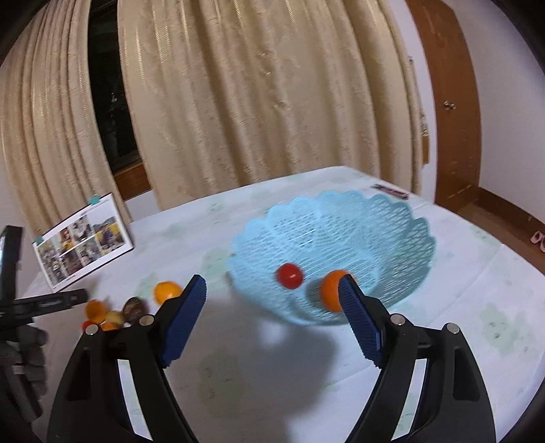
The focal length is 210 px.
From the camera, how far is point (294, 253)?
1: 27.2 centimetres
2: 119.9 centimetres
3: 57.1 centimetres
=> 1
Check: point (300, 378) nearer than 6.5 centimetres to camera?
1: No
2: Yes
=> 1
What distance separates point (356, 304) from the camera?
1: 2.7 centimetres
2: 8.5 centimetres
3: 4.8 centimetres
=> 2
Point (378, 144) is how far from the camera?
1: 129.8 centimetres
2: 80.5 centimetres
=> 2
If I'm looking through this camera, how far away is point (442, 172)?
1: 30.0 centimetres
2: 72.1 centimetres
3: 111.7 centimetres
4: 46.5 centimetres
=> 3
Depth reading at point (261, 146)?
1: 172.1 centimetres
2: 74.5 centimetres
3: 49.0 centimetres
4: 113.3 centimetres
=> 2
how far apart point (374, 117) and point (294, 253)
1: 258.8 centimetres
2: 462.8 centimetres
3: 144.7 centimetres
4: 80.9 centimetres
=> 4
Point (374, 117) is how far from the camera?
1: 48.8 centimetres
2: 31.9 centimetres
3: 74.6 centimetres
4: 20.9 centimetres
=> 3
